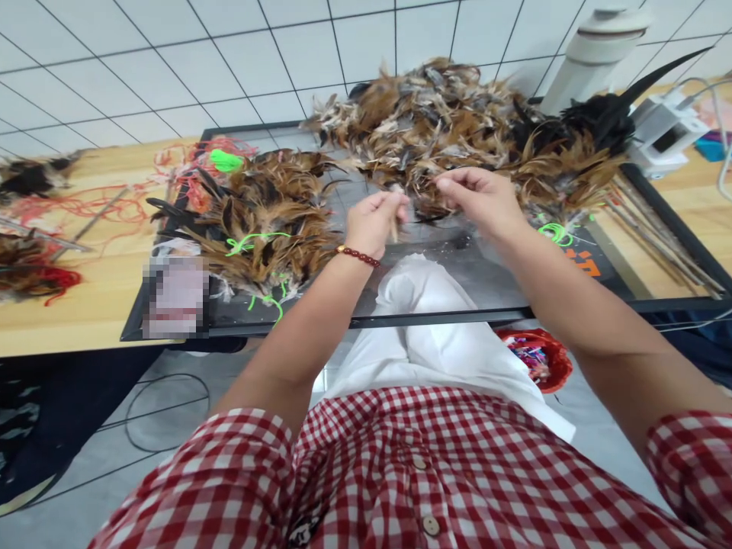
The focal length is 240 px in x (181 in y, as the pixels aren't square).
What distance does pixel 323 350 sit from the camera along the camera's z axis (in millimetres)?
267

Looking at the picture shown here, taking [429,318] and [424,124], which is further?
[424,124]

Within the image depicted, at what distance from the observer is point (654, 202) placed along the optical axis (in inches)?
13.64

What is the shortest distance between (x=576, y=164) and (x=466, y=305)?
1.014ft

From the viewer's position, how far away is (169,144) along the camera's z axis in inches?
21.70

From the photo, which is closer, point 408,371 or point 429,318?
point 429,318

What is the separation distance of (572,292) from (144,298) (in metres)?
0.536

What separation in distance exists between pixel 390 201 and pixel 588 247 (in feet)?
0.980

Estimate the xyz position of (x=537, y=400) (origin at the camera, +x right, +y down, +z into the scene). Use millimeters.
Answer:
(267, 260, 359)

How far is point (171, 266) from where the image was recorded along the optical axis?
38.1cm

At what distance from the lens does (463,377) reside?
368 mm

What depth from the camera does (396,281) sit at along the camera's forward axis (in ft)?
1.621

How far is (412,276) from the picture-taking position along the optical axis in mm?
462

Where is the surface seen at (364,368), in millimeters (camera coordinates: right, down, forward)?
(-1, 229, 438)

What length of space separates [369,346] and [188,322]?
31.0 centimetres

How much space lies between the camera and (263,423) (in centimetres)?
20.0

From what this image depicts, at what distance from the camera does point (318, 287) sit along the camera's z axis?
274mm

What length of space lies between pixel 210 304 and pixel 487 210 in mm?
411

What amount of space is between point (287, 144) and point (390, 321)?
613mm

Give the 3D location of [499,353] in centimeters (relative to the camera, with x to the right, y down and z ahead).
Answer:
(23.0, 17.9, 40.0)
